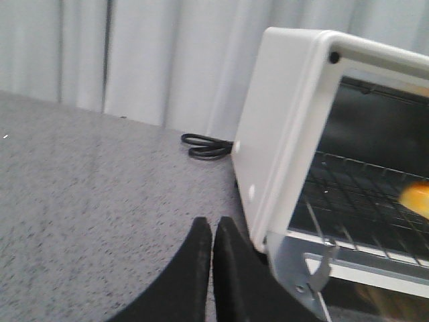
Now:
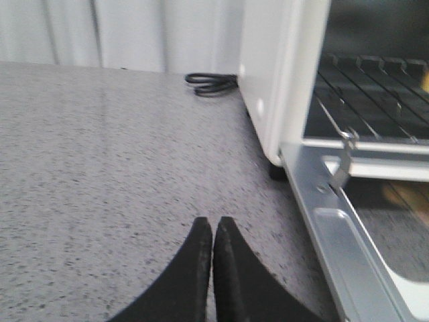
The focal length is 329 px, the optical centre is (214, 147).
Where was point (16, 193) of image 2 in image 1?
[1, 244]
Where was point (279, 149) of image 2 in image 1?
[265, 237]
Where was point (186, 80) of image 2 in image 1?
[182, 139]
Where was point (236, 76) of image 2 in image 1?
[231, 146]
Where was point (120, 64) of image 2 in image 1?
[121, 112]
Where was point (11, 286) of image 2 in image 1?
out of view
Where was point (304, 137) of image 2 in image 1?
[289, 228]
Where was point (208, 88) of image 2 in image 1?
[202, 151]
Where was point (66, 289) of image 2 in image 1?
out of view
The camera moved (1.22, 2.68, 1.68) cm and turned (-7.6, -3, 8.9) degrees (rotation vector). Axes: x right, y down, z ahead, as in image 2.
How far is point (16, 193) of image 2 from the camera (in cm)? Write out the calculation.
Same point in image 1: (1, 244)
Lens distortion: small
With the camera's turn undone = (1, 244) rotated by (7.6, 3, -8.9) degrees = (44, 224)
Parallax in y = 224 - 193 = 31 px
Pixels from centre = 224 - 147 = 77 px
Depth = (focal length * move down - pixels from centre * move ahead) / parallax = (329 * 2.68 - 77 * 1.68) / 31 = (881.72 - 129.36) / 31 = 752.36 / 31 = 24.3 cm
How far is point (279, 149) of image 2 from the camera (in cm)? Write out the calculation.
Same point in image 1: (265, 237)
Lens distortion: small
With the camera's turn undone = (265, 237) rotated by (7.6, 3, -8.9) degrees = (291, 182)
Parallax in y = 182 - 149 = 33 px
Pixels from centre = 182 - 147 = 35 px
Depth = (focal length * move down - pixels from centre * move ahead) / parallax = (329 * 2.68 - 35 * 1.68) / 33 = (881.72 - 58.8) / 33 = 822.92 / 33 = 24.9 cm
